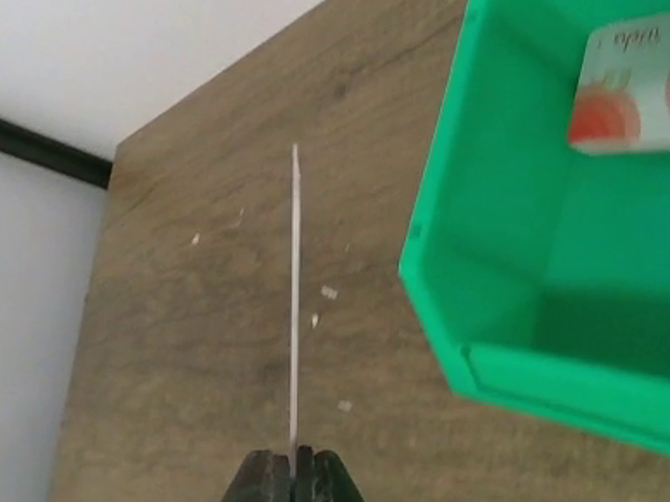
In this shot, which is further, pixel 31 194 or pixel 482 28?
pixel 31 194

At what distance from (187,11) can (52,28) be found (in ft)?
0.416

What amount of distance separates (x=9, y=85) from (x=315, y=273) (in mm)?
428

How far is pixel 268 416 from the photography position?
41.8cm

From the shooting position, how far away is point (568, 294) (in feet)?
0.955

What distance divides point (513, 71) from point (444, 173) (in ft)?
0.190

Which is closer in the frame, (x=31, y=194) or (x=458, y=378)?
(x=458, y=378)

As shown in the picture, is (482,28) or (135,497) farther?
(135,497)

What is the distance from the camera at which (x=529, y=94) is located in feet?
0.944

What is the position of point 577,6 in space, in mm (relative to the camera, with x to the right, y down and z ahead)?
(102, -104, 292)

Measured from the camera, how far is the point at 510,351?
0.256m

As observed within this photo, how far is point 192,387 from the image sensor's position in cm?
49.3

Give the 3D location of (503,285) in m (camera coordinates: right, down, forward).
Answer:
(0.069, 0.014, 0.284)

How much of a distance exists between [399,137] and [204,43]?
255 millimetres

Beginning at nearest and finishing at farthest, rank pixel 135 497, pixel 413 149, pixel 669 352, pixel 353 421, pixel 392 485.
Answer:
pixel 669 352
pixel 392 485
pixel 353 421
pixel 413 149
pixel 135 497

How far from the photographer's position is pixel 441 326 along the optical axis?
26.5cm

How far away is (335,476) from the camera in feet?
0.273

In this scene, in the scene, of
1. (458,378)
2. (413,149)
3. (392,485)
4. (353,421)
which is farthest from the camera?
(413,149)

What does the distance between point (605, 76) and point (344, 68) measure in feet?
0.691

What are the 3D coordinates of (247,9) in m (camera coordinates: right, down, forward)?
(-0.070, -0.192, 0.530)

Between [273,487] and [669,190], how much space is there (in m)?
0.242

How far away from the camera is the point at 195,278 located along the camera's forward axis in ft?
1.754

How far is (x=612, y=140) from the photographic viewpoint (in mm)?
283
